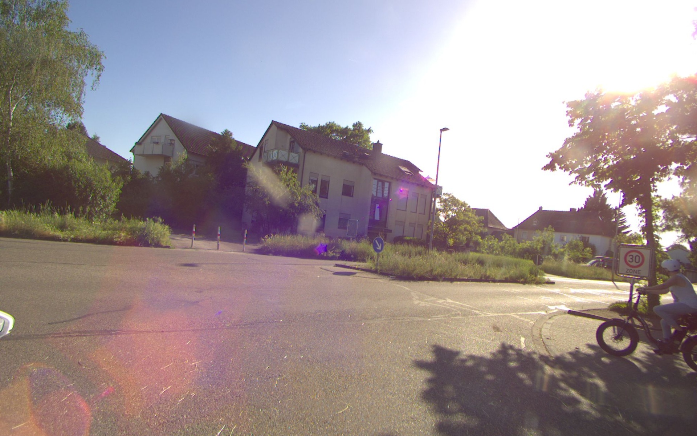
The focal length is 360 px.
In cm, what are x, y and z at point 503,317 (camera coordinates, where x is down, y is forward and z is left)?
(203, 843, -360)

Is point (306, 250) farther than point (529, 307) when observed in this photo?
Yes

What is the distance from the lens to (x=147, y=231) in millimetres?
13875

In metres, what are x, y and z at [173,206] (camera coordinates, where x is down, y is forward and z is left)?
(-1.41, 24.31, 12.01)

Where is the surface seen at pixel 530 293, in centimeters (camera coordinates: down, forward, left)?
(245, 1391, -702)

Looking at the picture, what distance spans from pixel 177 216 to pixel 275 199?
6.69 meters

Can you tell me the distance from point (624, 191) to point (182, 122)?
4150cm

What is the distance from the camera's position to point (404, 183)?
33013mm

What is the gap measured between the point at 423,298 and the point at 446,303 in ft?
1.95

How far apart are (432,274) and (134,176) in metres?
25.9

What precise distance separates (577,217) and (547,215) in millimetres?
5722

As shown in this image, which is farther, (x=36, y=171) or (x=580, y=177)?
(x=36, y=171)

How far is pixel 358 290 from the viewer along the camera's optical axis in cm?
930

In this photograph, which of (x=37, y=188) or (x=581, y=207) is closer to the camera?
(x=37, y=188)

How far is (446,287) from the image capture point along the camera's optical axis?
481 inches

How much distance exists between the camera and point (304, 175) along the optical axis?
28654mm

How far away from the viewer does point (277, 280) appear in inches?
364

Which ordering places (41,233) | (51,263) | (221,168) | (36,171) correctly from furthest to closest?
1. (221,168)
2. (36,171)
3. (41,233)
4. (51,263)

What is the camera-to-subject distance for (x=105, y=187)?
16835 mm

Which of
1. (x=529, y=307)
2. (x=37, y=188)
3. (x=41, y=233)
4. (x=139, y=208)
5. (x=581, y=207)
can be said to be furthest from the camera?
(x=581, y=207)

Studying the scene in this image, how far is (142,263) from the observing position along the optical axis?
919 centimetres

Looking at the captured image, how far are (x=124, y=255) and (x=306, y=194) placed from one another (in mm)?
15064

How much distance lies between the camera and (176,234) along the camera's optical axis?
19114 mm
